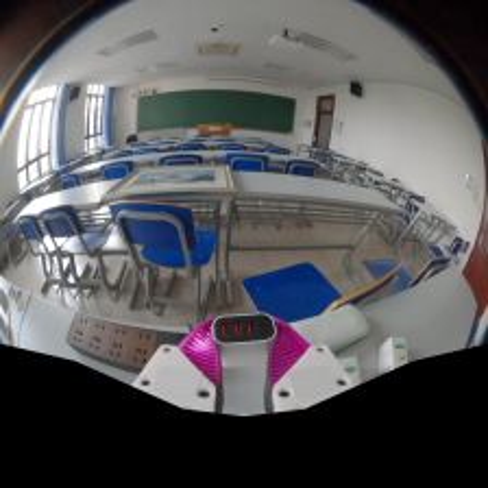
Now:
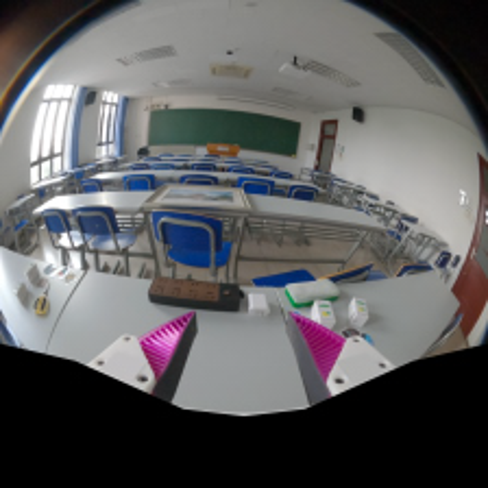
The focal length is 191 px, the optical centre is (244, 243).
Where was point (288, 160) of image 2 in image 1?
[284, 136]
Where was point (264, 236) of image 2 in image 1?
[260, 219]
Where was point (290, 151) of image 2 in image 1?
[286, 128]
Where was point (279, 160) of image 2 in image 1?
[275, 137]
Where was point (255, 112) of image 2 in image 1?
[247, 90]
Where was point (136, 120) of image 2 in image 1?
[123, 109]
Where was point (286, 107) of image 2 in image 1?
[279, 84]
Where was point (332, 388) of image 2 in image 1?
on the gripper
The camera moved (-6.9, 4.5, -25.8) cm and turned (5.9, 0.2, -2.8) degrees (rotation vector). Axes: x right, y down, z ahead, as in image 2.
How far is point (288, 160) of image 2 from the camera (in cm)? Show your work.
Same point in image 1: (284, 136)
Lens distortion: too large to triangulate
Depth by eye ≈ 667.3 cm
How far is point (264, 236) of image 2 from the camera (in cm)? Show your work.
Same point in image 1: (260, 219)
Lens distortion: small
Corrected for the turn = (260, 219) rotated by (-5.9, -0.2, 2.8) degrees = (260, 240)
Shift in x = 260 − 264 = -4 px, too small to triangulate
Depth by eye ≈ 255.5 cm
